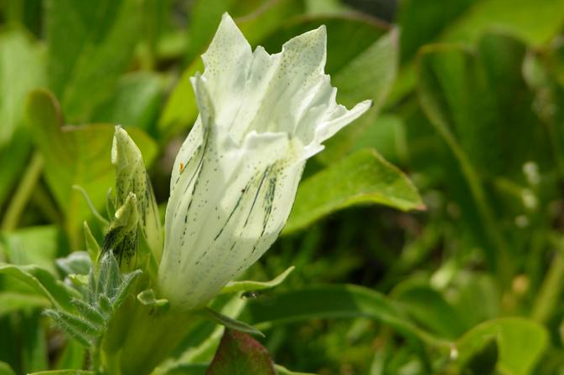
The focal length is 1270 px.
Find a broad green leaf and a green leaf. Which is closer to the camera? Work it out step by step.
Broad green leaf: pixel (483, 126), depth ~ 25.3 cm
Green leaf: pixel (332, 308), depth ~ 21.4 cm
Depths: 21.4 < 25.3
Closer: green leaf
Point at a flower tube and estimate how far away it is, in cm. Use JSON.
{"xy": [243, 157], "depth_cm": 16.5}
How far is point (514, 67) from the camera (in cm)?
25.0
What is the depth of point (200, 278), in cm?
17.4
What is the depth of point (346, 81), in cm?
22.7
